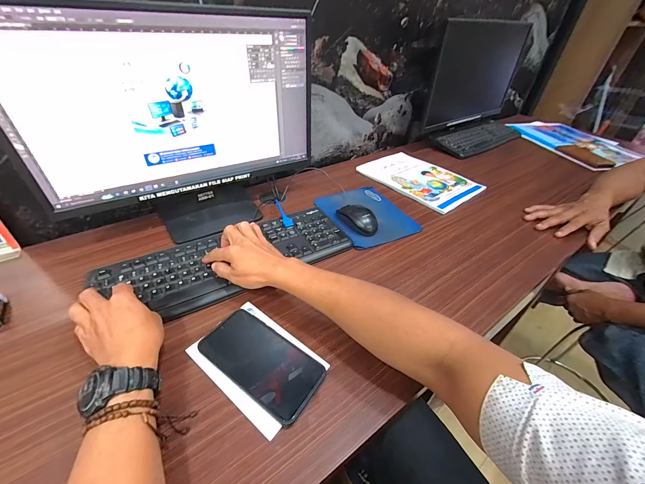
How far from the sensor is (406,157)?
883mm

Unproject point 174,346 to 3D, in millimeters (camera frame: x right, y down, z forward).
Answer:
(-203, 143, 381)

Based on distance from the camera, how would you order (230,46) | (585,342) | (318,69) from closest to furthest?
1. (230,46)
2. (318,69)
3. (585,342)

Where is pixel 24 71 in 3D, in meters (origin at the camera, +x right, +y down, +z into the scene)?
(-0.395, -0.225, 0.368)

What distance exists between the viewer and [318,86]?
733 mm

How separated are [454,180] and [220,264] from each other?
67.8 cm

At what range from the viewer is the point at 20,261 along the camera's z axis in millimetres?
513

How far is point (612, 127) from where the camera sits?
1.855 meters

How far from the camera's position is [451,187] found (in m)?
0.758

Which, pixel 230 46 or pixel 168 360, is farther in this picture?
pixel 230 46

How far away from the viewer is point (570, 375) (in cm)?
121.2

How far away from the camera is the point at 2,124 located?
379mm

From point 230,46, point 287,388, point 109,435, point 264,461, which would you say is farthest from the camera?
point 230,46

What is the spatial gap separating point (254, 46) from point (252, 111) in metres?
0.107

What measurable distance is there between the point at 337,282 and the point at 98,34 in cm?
47.3

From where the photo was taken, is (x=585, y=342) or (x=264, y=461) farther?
(x=585, y=342)

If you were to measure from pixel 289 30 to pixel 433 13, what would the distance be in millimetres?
572

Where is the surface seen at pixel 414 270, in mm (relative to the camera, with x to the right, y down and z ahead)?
(170, 53, 515)

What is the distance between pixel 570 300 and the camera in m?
0.805

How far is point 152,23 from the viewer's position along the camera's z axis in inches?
16.06

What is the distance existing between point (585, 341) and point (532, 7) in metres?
1.257

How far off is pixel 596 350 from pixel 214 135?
1.089 m
